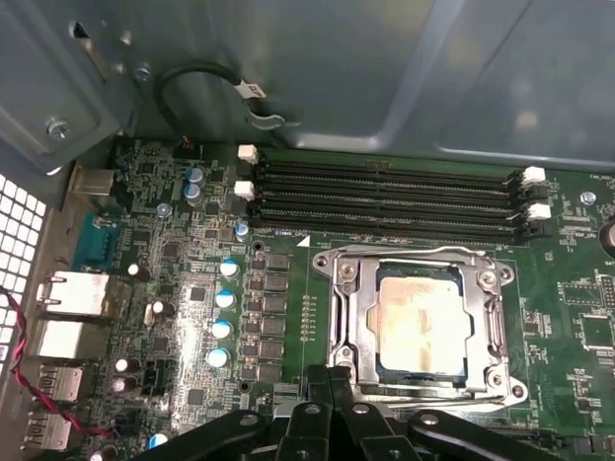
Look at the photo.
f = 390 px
[request] For this photo, is the metal cover near (x=349, y=307) or the grey case wall near (x=336, y=62) closer to the camera? Use a full sentence.
[reply] Of the two, the metal cover near (x=349, y=307) and the grey case wall near (x=336, y=62), the one nearest the camera is the grey case wall.
[request] What's the depth to the socket near (x=422, y=324)? Use a full sentence.
[reply] Seen from the camera, the socket near (x=422, y=324) lies at a depth of 18.1 cm.
[request] depth from camera for pixel (x=487, y=270)
Tell me briefly.
[reply] The photo places pixel (x=487, y=270) at a depth of 19.4 cm.
[request] Say how far the green board near (x=168, y=240) is from the metal cover near (x=349, y=307). Reply in plain English.
[reply] Straight-line distance, the green board near (x=168, y=240) to the metal cover near (x=349, y=307): 9.5 cm.
[request] The green board near (x=168, y=240) — depth? Use a full sentence.
[reply] The z-distance from the camera to the green board near (x=168, y=240) is 19.4 cm.
[request] Camera-to-pixel (x=44, y=126) range? Use a full sentence.
[reply] By my estimate, pixel (x=44, y=126) is 13.2 cm from the camera.
[request] Which has the larger distance to the camera, pixel (x=53, y=172) or pixel (x=397, y=310)? Use a full sentence.
[reply] Of pixel (x=53, y=172) and pixel (x=397, y=310), the more remote from the camera is pixel (x=397, y=310).
